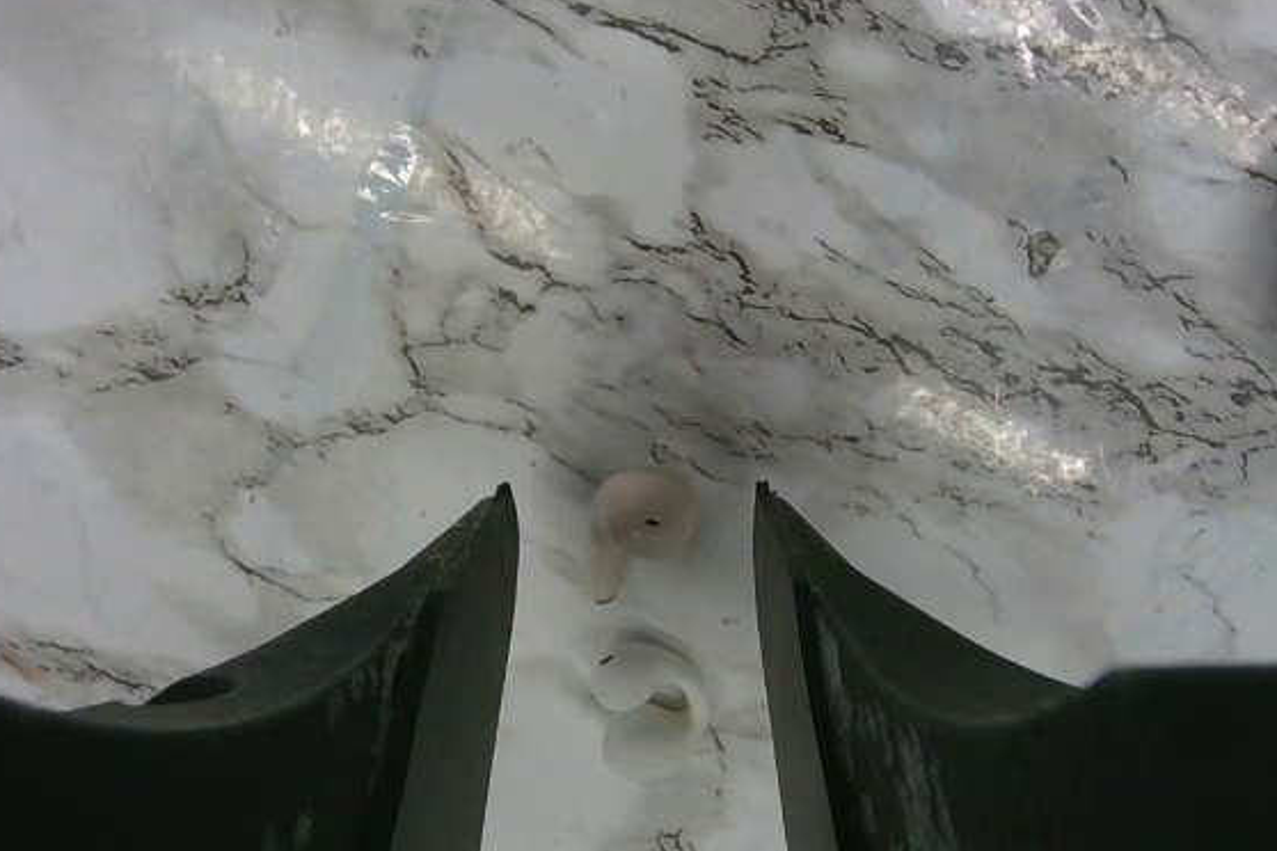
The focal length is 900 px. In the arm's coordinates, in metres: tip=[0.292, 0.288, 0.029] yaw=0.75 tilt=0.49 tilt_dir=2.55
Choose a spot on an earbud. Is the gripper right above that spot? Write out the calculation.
Earbud: pixel (646, 508)
Spot straight below the gripper: (645, 477)
Gap right in the image: about 0.000 m
Gap up in the image: about -0.006 m
Image right, in the arm's axes = (cos(yaw), sin(yaw)) = (cos(0.75), sin(0.75)) = (0.732, 0.682)
Image up, in the arm's axes = (-sin(yaw), cos(yaw)) = (-0.682, 0.732)
Move = gap right * image right + gap up * image up = 0.000 * (0.732, 0.682) + (-0.006) * (-0.682, 0.732) = (0.004, -0.004) m
Goal = tip + move = (0.292, 0.288) + (0.004, -0.004) = (0.296, 0.284) m
Length of the move = sqrt(0.004^2 + (-0.004)^2) = 0.006 m
Lined up (within 0.02 m)? 0.006 < 0.02, so yes
